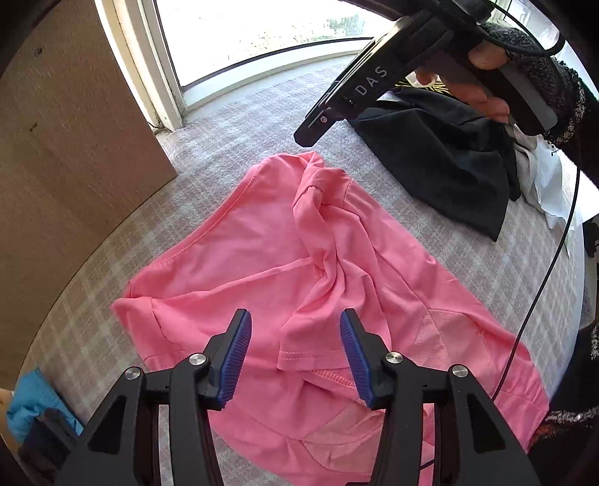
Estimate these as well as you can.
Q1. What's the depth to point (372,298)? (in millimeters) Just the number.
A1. 162

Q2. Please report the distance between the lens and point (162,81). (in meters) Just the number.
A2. 0.172

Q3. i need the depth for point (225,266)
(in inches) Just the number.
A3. 6.9

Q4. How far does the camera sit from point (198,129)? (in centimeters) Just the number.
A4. 23.2

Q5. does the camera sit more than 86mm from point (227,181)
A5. Yes

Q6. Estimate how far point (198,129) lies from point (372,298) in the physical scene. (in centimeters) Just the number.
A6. 26.2

